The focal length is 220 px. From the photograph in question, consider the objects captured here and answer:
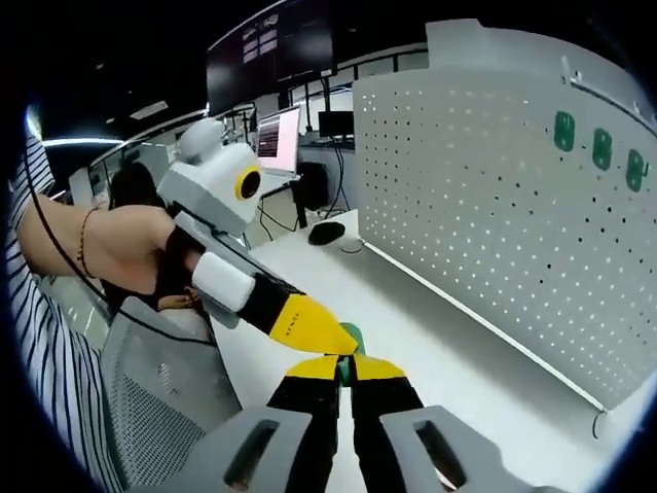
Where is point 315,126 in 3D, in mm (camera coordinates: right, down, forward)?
(-345, -2803, 4519)

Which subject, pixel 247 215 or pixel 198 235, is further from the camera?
pixel 247 215

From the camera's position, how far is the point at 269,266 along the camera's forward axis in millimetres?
490

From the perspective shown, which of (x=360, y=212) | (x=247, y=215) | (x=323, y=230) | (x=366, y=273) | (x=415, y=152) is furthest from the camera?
(x=323, y=230)

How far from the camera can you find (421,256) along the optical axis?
1.223 ft

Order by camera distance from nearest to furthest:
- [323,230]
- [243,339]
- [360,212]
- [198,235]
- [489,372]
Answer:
[198,235], [489,372], [243,339], [360,212], [323,230]

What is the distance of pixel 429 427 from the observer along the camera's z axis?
4.2cm

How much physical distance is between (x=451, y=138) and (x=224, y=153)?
0.27 m

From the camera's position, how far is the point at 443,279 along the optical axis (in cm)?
34.0

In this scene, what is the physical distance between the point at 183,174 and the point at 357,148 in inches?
14.59

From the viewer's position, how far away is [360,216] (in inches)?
19.58

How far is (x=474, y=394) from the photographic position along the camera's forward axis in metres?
0.19

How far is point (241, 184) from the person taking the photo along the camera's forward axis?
0.14 metres

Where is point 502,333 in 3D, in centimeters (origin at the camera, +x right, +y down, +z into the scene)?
(28.0, 14.1, 24.8)

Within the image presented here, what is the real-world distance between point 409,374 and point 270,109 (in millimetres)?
5169

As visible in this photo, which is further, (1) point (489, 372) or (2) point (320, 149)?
(2) point (320, 149)

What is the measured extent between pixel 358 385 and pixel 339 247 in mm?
454

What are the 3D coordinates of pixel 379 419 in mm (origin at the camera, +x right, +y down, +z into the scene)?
(15, 52, 49)

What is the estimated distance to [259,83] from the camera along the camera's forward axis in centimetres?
52.8

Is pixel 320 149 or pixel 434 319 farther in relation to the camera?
pixel 320 149

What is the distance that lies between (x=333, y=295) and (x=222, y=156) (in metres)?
0.31

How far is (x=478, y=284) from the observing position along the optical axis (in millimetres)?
276

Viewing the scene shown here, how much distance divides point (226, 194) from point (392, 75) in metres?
0.32
